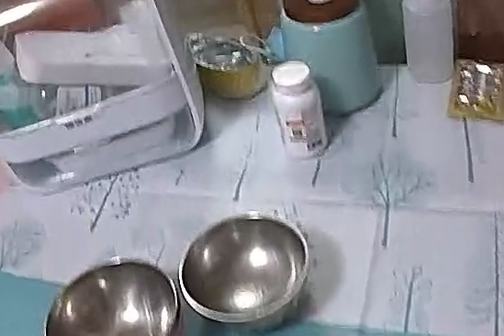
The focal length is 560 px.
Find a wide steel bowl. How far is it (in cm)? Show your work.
Pixel: (245, 270)
Edges: (183, 260), (305, 278)
Span in pixels = √((305 - 183)² + (278 - 260)²) = 123 px
True span ≈ 10.9 cm
Distance = focal length × true span / span in pixels = 560 × 10.9 / 123 = 49.6 cm
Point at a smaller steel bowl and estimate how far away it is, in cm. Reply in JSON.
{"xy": [117, 311], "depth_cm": 50.0}
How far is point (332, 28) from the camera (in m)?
0.556
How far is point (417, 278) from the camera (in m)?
0.468
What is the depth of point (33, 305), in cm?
59.2
